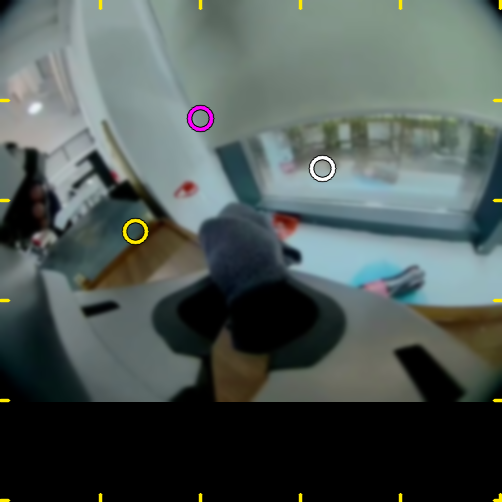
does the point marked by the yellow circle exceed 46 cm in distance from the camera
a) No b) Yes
a
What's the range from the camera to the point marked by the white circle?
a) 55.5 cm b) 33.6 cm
a
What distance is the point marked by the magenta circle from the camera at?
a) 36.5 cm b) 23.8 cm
a
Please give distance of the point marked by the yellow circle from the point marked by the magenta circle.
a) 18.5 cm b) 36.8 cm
b
